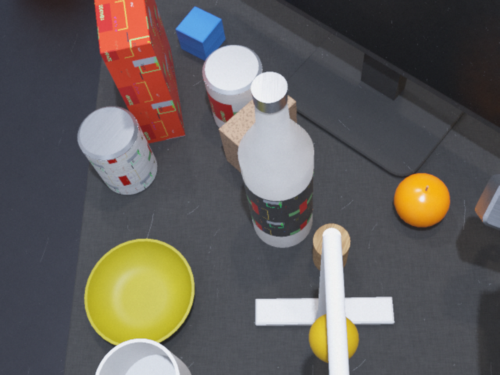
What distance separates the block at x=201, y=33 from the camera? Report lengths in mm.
It's 848 millimeters away.
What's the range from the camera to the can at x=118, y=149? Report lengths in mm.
About 710 millimeters.
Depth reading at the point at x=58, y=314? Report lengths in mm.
Close to 1593 millimeters.
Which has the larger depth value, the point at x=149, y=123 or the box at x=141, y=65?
The point at x=149, y=123 sits farther back.
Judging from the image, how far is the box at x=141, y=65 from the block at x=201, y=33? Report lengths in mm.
About 192 millimeters.
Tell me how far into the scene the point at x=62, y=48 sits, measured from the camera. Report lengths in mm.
1958 millimeters from the camera.
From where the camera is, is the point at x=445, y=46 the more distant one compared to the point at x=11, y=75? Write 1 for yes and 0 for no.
0
